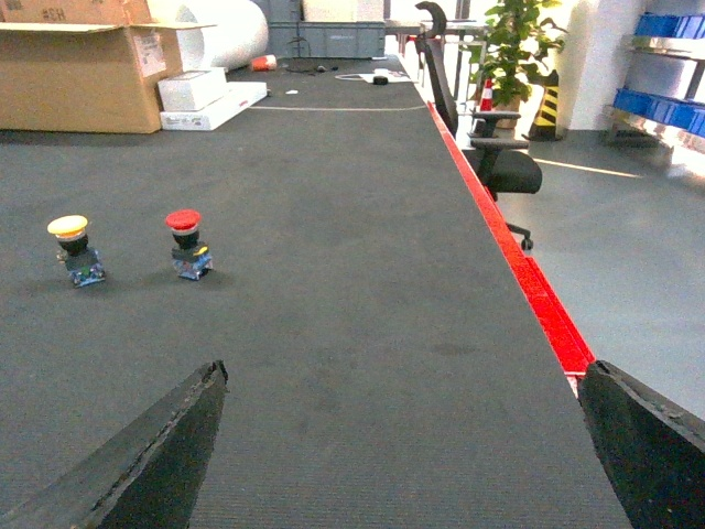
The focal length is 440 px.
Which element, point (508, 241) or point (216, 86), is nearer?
point (508, 241)

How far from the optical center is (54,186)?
822mm

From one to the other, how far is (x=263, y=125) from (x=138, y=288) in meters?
0.849

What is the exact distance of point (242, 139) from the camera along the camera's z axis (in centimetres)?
111.8

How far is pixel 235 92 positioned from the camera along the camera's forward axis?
55.44 inches

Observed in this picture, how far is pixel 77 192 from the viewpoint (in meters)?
0.801

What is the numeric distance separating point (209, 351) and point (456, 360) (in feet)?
0.785

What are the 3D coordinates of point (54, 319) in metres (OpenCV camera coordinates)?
(-0.329, 0.048, 0.471)

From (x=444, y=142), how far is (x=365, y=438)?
0.902 meters

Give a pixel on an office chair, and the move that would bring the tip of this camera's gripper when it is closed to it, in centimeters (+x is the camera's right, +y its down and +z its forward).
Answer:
[485,154], offset (52.8, -53.9, 181.0)

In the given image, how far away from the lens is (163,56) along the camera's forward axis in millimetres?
1175

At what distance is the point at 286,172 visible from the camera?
0.907m

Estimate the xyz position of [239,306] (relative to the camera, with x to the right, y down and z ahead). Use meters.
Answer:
(-0.136, 0.037, 0.495)

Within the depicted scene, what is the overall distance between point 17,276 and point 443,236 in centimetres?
56.4

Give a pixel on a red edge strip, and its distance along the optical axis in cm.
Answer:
(518, 266), 58.7 cm

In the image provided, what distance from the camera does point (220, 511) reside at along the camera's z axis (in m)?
0.299

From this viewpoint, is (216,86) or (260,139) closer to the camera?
(260,139)

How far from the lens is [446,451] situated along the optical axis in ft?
1.108

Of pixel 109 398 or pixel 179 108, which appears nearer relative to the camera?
pixel 109 398
